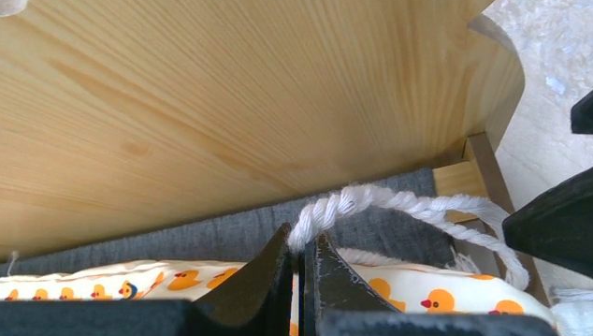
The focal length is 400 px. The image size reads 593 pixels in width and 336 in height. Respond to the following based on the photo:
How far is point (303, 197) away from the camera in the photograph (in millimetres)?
248

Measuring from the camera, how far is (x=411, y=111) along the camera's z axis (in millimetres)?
150

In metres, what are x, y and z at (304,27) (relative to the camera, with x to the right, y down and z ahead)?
(0.002, -0.033, 0.094)

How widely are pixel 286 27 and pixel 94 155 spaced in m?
0.09

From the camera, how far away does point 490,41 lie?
11.0 cm

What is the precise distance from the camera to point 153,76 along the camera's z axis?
0.10m

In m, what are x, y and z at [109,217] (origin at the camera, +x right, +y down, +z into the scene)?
(-0.104, 0.028, 0.232)

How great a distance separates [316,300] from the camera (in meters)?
0.08

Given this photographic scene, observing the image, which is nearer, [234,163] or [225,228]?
[234,163]

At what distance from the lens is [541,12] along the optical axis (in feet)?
0.95

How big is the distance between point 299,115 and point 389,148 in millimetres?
63

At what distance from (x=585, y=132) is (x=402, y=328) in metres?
0.19

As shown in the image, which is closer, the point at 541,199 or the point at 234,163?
the point at 541,199

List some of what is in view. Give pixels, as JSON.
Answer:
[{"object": "white twisted cotton cord", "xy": [373, 203]}]

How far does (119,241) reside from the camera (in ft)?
0.87

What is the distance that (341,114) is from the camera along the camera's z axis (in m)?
0.14

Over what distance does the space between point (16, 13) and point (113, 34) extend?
0.055 feet

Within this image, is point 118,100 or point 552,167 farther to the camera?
point 552,167
